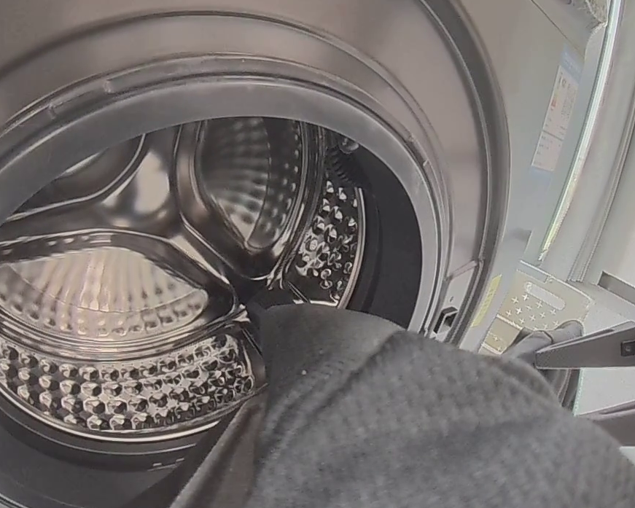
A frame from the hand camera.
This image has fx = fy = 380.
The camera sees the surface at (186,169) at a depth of 41.3 cm.
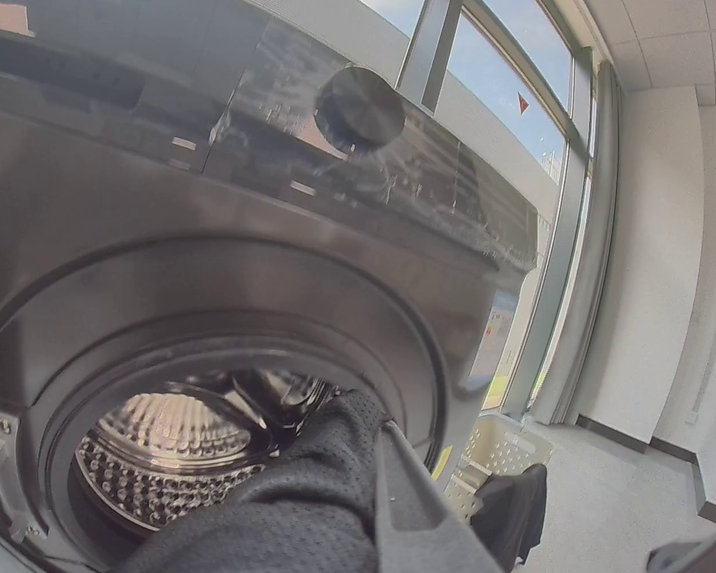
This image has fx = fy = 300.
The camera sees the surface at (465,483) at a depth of 57.0 cm.
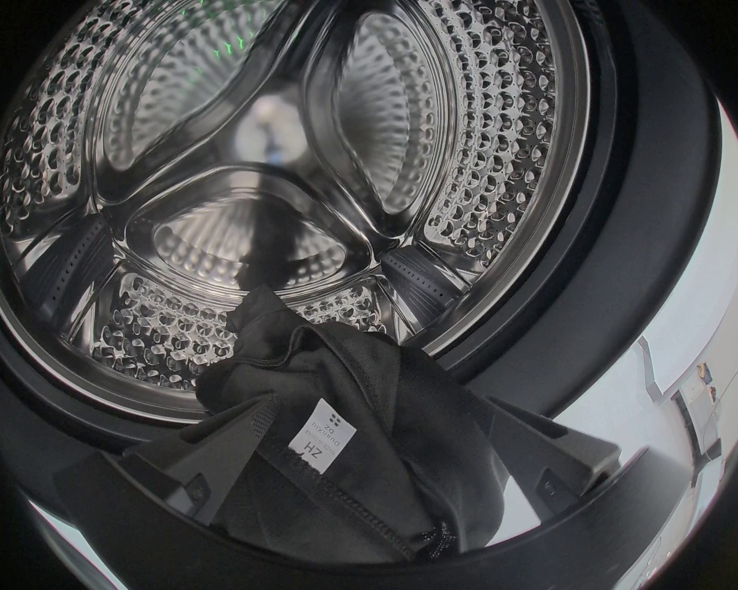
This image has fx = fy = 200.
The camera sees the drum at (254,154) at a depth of 17.0 cm.
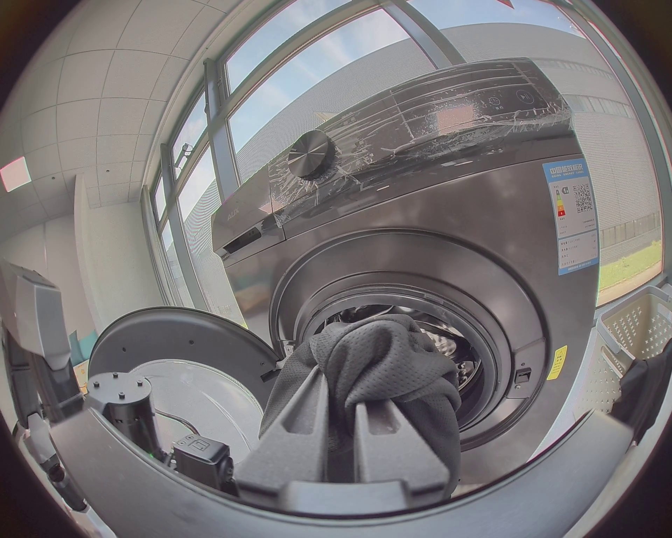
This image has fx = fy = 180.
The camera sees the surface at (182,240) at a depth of 193.1 cm.
